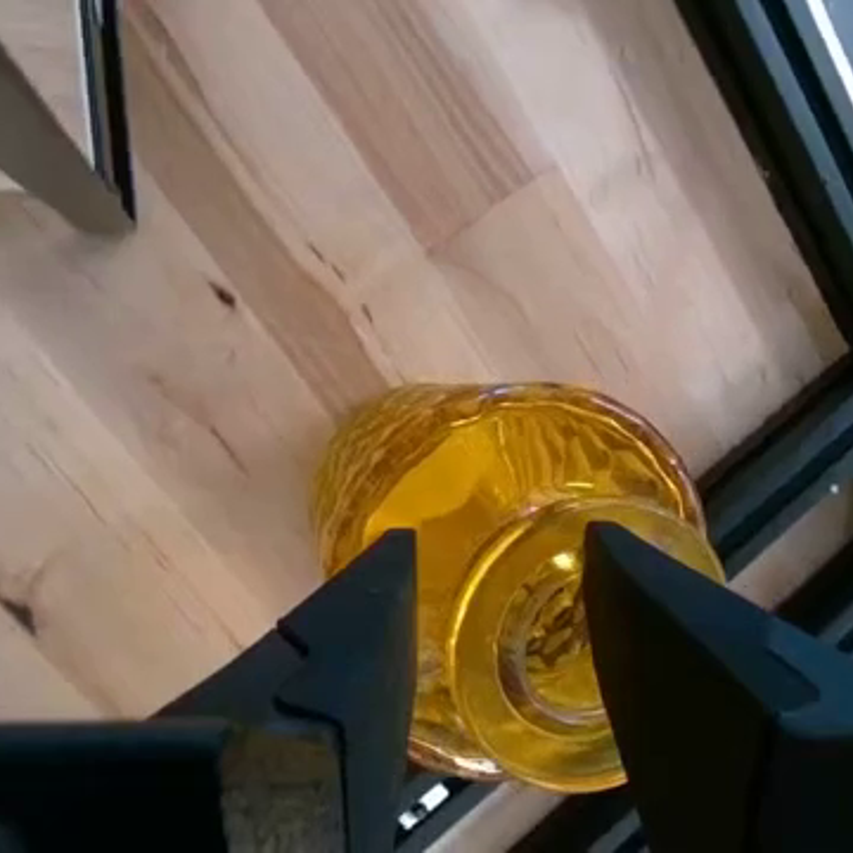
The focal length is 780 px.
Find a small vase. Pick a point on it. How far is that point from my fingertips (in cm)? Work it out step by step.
Where the fingertips would meet: at (512, 560), depth ~ 10.9 cm
Small vase: at (508, 603), depth ~ 11.0 cm
Ahead = object depth - fingertip depth = 11.0 - 10.9 = 0.1 cm
Right of the fingertips ~ 0.0 cm
Down from the fingertips ~ 0.6 cm
Distance = sqrt(ahead**2 + right**2 + down**2) = sqrt(0.1**2 + 0.0**2 + 0.6**2) = 0.6 cm
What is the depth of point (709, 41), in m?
0.21
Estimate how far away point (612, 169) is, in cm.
20.9
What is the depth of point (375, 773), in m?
0.07
